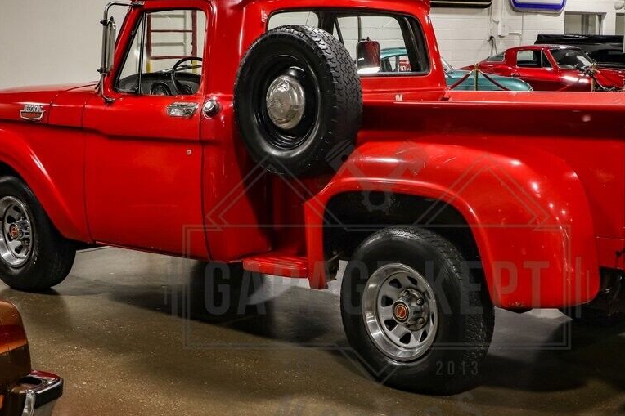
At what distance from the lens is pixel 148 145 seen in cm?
555

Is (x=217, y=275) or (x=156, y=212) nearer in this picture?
(x=156, y=212)

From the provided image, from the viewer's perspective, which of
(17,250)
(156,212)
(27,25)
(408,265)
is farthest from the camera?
(27,25)

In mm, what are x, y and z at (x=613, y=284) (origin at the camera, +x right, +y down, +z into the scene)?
(1324, 336, 4299)

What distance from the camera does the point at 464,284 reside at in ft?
14.3

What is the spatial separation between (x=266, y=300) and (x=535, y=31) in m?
18.0

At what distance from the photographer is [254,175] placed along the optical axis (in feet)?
17.4

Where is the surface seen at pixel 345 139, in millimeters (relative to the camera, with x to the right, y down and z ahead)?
(157, -326, 4691)

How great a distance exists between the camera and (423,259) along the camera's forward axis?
4461 mm

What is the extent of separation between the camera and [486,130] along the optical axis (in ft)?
14.2

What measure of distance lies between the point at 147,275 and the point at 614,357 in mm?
3574

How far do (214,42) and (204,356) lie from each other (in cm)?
169

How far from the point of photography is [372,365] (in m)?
4.80

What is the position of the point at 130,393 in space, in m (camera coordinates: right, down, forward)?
(-0.87, 0.89, 4.83)

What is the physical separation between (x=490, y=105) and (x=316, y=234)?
3.86 ft

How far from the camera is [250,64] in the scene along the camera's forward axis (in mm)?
4916

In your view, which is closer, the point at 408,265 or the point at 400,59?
the point at 408,265

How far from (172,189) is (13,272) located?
1.87m

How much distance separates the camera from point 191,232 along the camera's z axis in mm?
5396

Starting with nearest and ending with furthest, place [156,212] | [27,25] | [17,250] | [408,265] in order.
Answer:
[408,265], [156,212], [17,250], [27,25]

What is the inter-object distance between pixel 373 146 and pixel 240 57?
1.01m

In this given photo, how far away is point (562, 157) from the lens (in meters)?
4.11

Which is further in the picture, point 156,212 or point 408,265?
point 156,212
